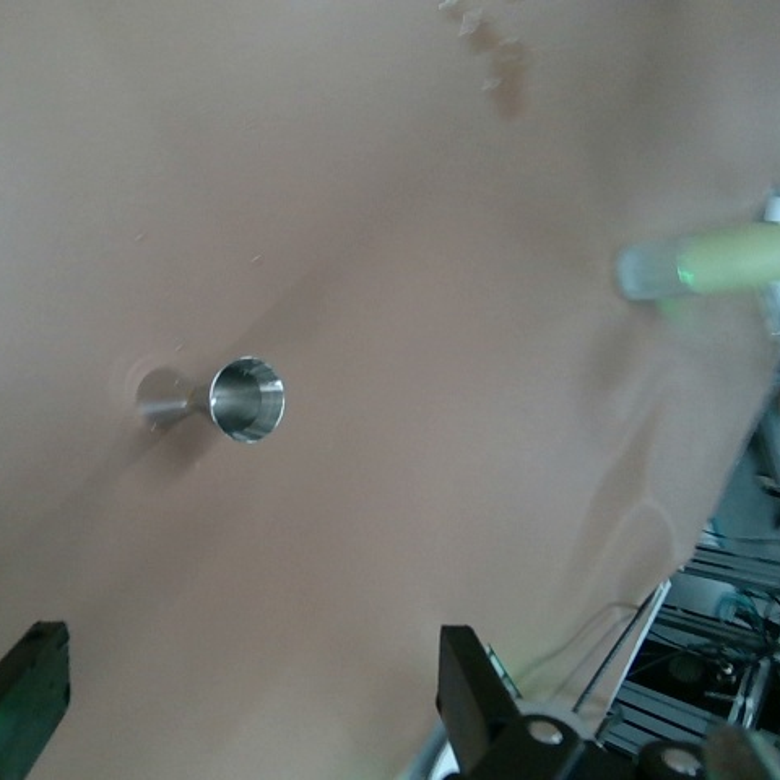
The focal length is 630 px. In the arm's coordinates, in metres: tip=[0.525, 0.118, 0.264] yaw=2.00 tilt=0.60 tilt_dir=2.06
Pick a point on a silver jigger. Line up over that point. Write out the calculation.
Silver jigger: at (242, 398)
Spot straight below the gripper: (32, 483)
Error right in the image ≈ 0.094 m
Error up in the image ≈ 0.052 m
Image right, in the arm's axes = (cos(yaw), sin(yaw)) = (cos(2.00), sin(2.00)) = (-0.416, 0.909)
Image up, in the arm's axes = (-sin(yaw), cos(yaw)) = (-0.909, -0.416)
Move = error right × image right + error up × image up = 0.094 × (-0.416, 0.909) + 0.052 × (-0.909, -0.416) = (-0.086, 0.064) m
New position = tip + move = (0.525, 0.118) + (-0.086, 0.064) = (0.439, 0.182) m
Distance to move = √((-0.086)² + 0.064²) = 0.107 m
Lined up to begin with (within 0.02 m)? 0.107 ≥ 0.02, so no
